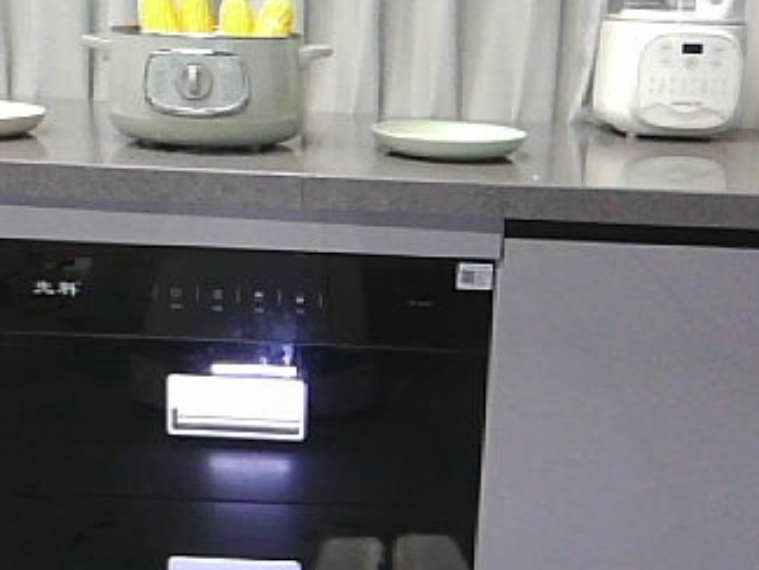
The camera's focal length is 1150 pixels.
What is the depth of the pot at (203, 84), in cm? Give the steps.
Actual size ≈ 12.6 cm
Endpoints: (200, 145), (207, 35)
Apparent size = √((207 - 200)² + (145 - 35)²) = 110 px
Depth = focal length · actual size / apparent size = 1150 · 12.6 / 110 = 131.7 cm
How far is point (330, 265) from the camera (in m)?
1.32
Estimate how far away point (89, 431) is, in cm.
137.6
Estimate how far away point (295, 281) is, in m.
1.32
